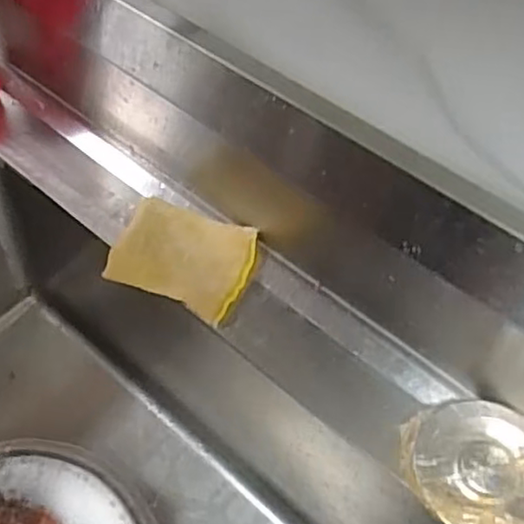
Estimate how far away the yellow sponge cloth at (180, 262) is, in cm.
50.9
